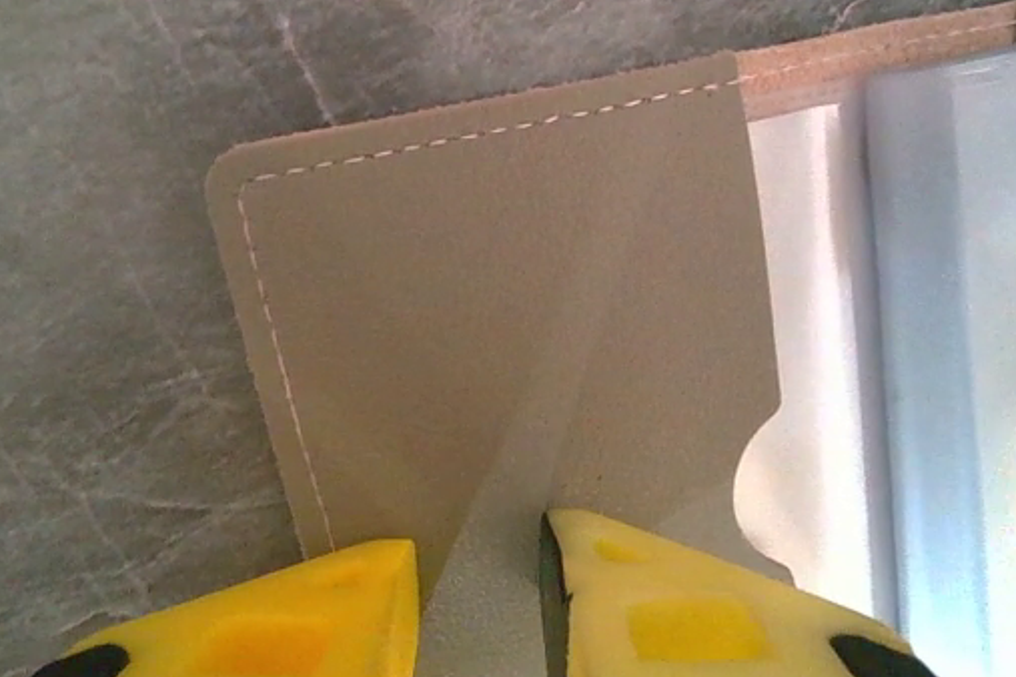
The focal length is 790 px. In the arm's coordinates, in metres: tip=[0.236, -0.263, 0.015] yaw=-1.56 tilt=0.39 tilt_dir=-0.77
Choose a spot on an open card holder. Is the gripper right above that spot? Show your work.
Open card holder: pixel (497, 321)
Going straight down, the gripper lands at: (476, 550)
Gap right in the image ≈ 0.002 m
Gap up in the image ≈ 0.028 m
Image right, in the arm's axes = (cos(yaw), sin(yaw)) = (cos(-1.56), sin(-1.56)) = (0.011, -1.000)
Image up, in the arm's axes = (-sin(yaw), cos(yaw)) = (1.000, 0.011)
Move = gap right * image right + gap up * image up = 0.002 * (0.011, -1.000) + 0.028 * (1.000, 0.011) = (0.028, -0.002) m
New position = tip + move = (0.236, -0.263) + (0.028, -0.002) = (0.264, -0.265) m
Distance to move = sqrt(0.028^2 + (-0.002)^2) = 0.028 m
Lined up (within 0.02 m)? 0.028 >= 0.02, so no
